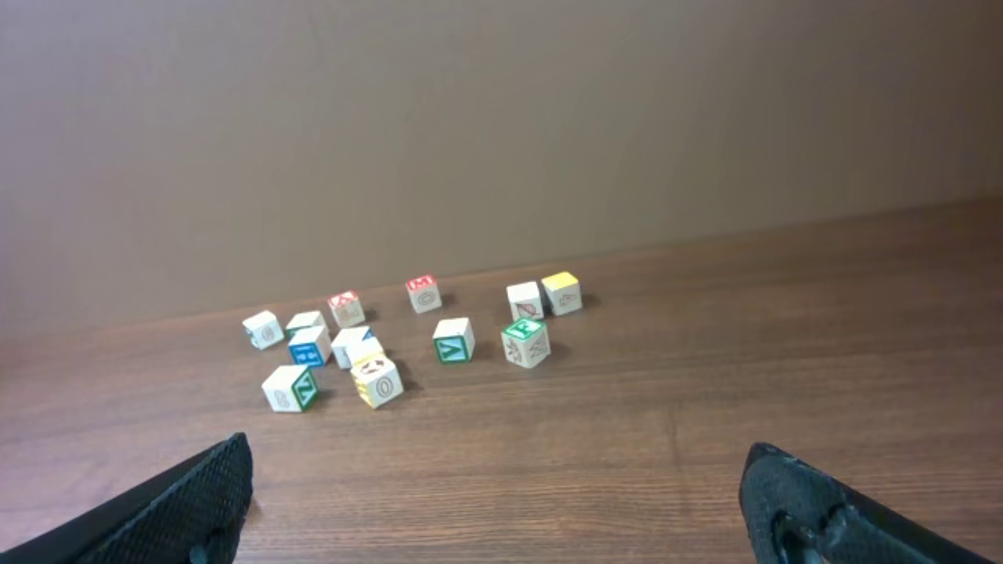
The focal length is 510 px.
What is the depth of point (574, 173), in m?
0.580
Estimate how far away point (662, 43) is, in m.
0.511
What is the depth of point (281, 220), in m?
0.636
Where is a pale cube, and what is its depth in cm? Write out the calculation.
Pixel: (373, 373)
Edge pixels: (366, 359), (387, 399)
Apparent size = sqrt((387 - 366)^2 + (399 - 359)^2) = 45 px
True size ≈ 3.9 cm
Distance from the camera = focal length * true size / apparent size = 510 * 3.9 / 45 = 44.2 cm
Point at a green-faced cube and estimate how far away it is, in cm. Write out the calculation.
Pixel: (290, 384)
Edge pixels: (264, 388), (317, 388)
Apparent size = 317 - 264 = 53 px
True size ≈ 4.4 cm
Distance from the camera = focal length * true size / apparent size = 510 * 4.4 / 53 = 42.3 cm
